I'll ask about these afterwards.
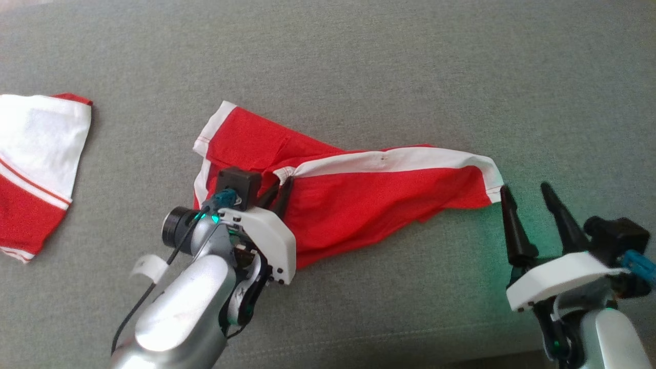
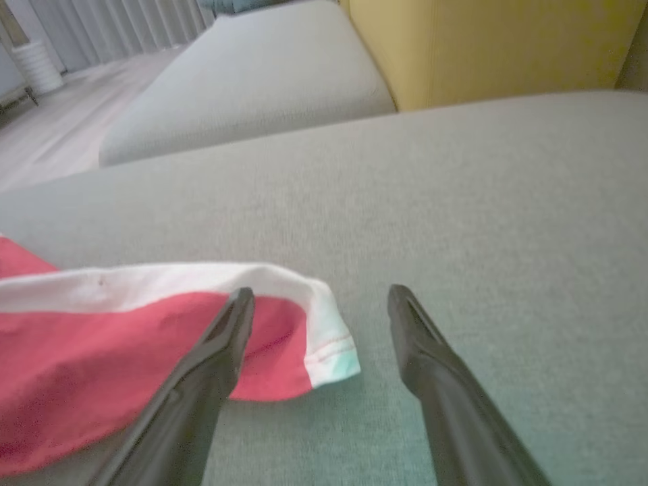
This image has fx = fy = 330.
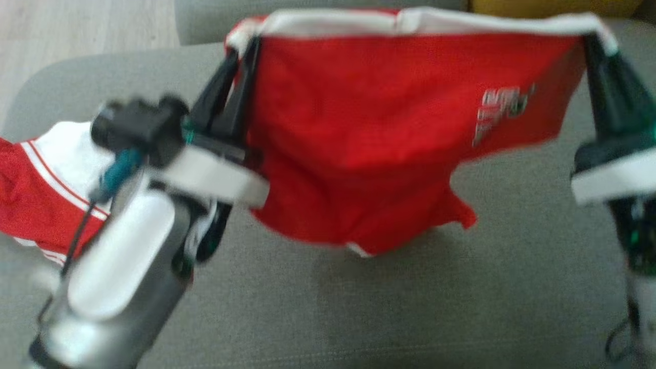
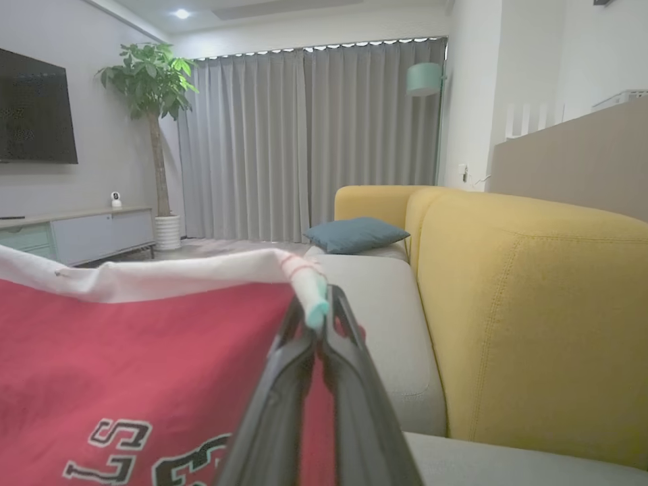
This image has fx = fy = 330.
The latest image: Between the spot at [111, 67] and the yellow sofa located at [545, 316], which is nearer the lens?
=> yellow sofa located at [545, 316]
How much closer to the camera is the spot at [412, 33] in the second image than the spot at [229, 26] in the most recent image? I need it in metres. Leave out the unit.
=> 3.354
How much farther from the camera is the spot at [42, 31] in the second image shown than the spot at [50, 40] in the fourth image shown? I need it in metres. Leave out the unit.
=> 0.651
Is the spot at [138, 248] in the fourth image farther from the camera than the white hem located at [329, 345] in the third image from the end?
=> yep
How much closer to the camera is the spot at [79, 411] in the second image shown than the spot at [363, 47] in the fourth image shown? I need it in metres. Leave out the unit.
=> 3.527
